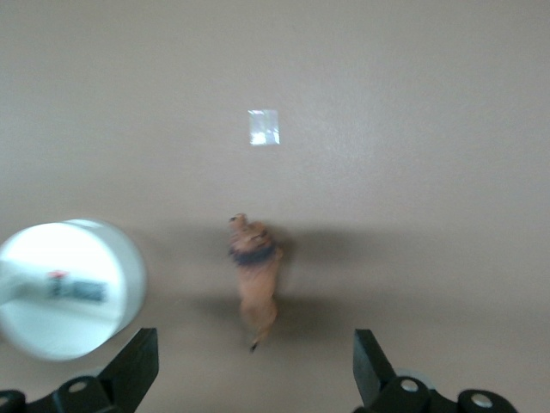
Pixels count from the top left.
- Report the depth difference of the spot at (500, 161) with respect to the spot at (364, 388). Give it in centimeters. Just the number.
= 14.3
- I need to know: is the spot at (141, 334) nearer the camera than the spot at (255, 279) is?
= Yes
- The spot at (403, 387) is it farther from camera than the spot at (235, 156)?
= No
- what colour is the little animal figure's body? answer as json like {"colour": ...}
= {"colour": "orange-brown"}
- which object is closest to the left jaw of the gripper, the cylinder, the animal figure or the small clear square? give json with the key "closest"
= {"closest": "cylinder"}
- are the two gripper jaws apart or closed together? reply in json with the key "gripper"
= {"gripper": "apart"}
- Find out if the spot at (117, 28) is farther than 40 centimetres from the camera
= No
